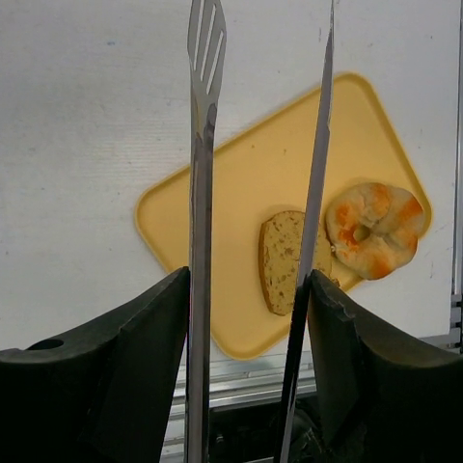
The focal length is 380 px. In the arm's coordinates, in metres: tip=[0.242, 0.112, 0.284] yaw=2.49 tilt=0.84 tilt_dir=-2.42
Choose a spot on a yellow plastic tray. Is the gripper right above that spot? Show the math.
Yellow plastic tray: pixel (260, 180)
Going straight down, the gripper lands at: (204, 235)
Offset right in the picture ≈ 0.062 m
Offset up in the picture ≈ 0.061 m
Picture right, in the arm's axes = (cos(yaw), sin(yaw)) = (cos(2.49), sin(2.49)) = (-0.795, 0.606)
Picture up, in the arm's axes = (-sin(yaw), cos(yaw)) = (-0.606, -0.795)
Move = offset right × picture right + offset up × picture up = 0.062 × (-0.795, 0.606) + 0.061 × (-0.606, -0.795) = (-0.086, -0.011) m
Goal = tip + move = (0.242, 0.112) + (-0.086, -0.011) = (0.156, 0.101) m
Length of the move = √((-0.086)² + (-0.011)²) = 0.087 m
Lined up (within 0.02 m)? 0.087 ≥ 0.02, so no
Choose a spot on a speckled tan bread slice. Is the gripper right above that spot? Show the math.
Speckled tan bread slice: pixel (282, 231)
Going straight down, the gripper lands at: (204, 235)
Offset right in the picture ≈ 0.082 m
Offset up in the picture ≈ 0.007 m
Picture right, in the arm's axes = (cos(yaw), sin(yaw)) = (cos(2.49), sin(2.49)) = (-0.795, 0.606)
Picture up, in the arm's axes = (-sin(yaw), cos(yaw)) = (-0.606, -0.795)
Move = offset right × picture right + offset up × picture up = 0.082 × (-0.795, 0.606) + 0.007 × (-0.606, -0.795) = (-0.069, 0.044) m
Goal = tip + move = (0.242, 0.112) + (-0.069, 0.044) = (0.173, 0.156) m
Length of the move = √((-0.069)² + 0.044²) = 0.082 m
Lined up (within 0.02 m)? 0.082 ≥ 0.02, so no
